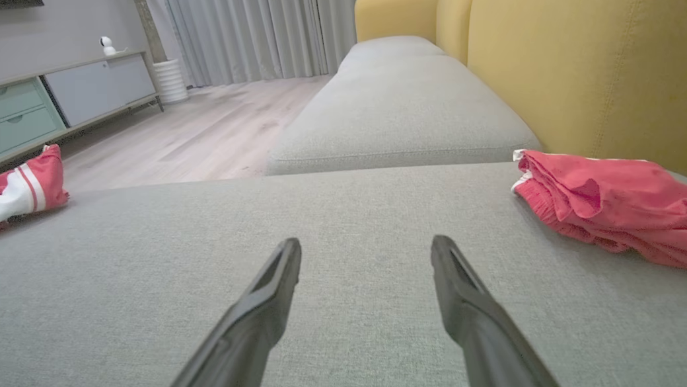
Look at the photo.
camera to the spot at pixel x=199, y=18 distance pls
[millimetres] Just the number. 3627
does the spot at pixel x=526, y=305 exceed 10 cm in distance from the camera Yes
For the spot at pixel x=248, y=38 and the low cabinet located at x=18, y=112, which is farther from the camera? spot at pixel x=248, y=38
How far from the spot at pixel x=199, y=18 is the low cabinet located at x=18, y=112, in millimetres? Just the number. 2279
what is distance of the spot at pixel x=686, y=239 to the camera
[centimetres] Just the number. 20.2
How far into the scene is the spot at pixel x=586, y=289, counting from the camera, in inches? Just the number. 8.5
